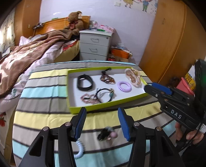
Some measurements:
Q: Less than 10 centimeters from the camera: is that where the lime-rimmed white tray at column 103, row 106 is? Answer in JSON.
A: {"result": false}
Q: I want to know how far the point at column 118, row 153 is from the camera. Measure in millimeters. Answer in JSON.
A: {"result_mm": 132}
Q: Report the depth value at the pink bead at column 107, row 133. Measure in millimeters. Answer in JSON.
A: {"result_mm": 157}
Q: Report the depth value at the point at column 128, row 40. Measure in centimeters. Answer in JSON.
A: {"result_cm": 113.9}
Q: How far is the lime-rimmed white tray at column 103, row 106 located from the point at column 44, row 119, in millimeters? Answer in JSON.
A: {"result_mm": 162}
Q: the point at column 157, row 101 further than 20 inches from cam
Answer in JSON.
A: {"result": false}
